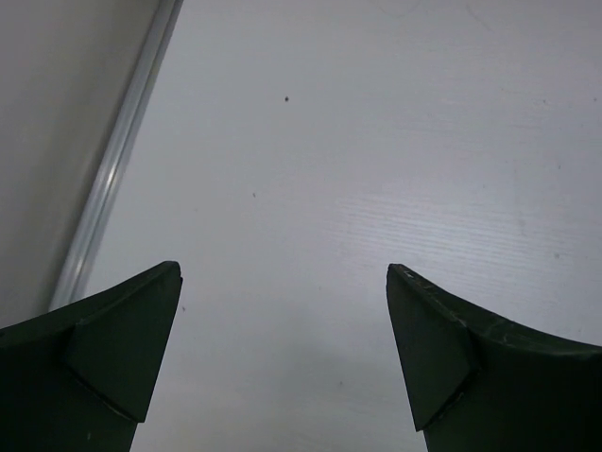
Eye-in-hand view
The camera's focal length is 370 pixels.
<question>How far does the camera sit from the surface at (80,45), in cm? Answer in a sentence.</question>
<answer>From the lens, the surface at (80,45) is about 39.4 cm away.</answer>
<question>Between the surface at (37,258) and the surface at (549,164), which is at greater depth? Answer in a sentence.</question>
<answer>Checking the surface at (37,258) against the surface at (549,164), the farther from the camera turns out to be the surface at (37,258).</answer>
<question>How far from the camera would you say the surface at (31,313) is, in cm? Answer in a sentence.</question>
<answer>Measured from the camera, the surface at (31,313) is 39.2 cm away.</answer>
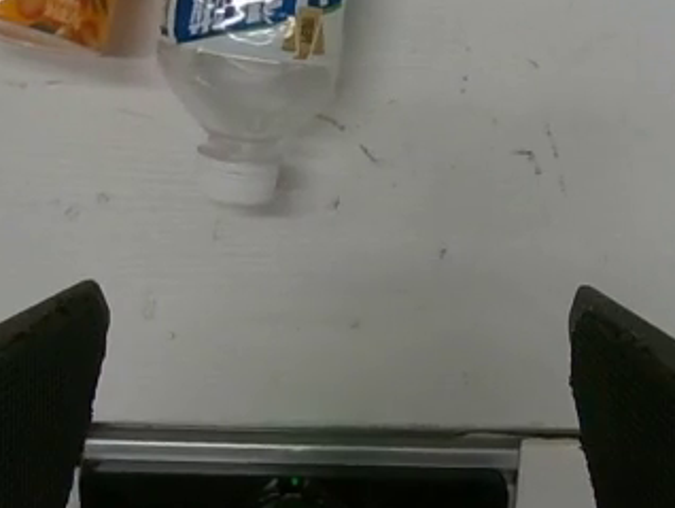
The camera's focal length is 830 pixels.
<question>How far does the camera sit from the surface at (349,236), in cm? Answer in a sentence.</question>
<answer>From the lens, the surface at (349,236) is about 36.3 cm away.</answer>
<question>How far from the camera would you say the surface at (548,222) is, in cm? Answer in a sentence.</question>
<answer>Measured from the camera, the surface at (548,222) is 35.8 cm away.</answer>
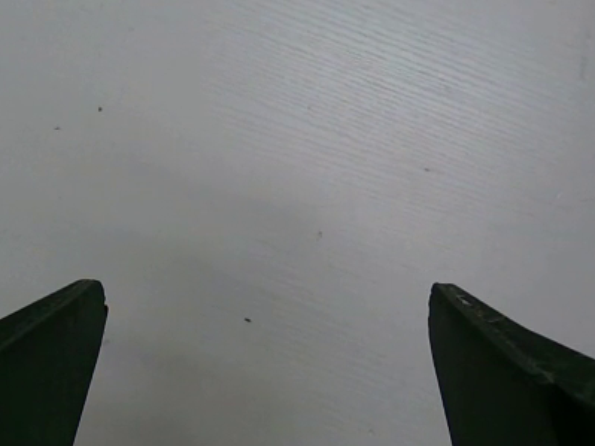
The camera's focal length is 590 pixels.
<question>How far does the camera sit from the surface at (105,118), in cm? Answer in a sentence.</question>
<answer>From the lens, the surface at (105,118) is about 34.3 cm away.</answer>
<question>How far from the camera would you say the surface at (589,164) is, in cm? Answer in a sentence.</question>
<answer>Measured from the camera, the surface at (589,164) is 35.4 cm away.</answer>
